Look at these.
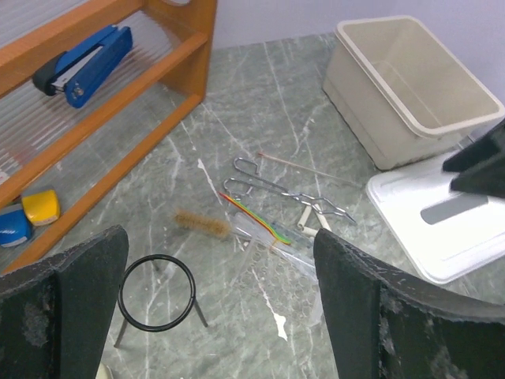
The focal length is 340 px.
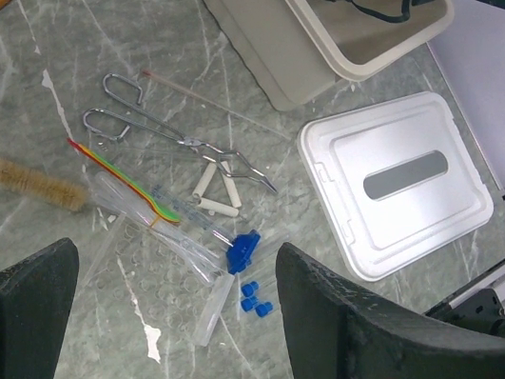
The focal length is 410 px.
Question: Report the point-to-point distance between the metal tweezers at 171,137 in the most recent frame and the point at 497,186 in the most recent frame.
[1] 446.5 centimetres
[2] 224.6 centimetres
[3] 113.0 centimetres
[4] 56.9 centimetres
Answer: 4

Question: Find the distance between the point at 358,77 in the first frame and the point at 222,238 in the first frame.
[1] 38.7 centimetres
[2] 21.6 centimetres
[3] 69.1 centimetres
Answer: 1

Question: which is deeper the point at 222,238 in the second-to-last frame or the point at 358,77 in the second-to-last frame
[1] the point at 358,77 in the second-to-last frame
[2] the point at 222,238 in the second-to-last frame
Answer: 1

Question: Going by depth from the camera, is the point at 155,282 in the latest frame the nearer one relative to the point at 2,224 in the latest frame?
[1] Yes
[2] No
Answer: 2

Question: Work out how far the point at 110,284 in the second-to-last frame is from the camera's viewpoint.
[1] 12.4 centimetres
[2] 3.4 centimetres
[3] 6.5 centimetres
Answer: 1

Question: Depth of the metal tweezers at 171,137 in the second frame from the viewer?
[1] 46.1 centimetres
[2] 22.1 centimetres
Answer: 1

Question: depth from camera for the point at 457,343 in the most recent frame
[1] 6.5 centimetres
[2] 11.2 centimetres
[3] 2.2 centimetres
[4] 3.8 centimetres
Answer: 1

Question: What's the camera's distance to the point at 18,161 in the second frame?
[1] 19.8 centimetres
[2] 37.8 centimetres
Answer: 2

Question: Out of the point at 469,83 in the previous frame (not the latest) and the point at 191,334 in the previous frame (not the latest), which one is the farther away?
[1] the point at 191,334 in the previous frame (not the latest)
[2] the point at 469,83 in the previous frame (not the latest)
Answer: 2

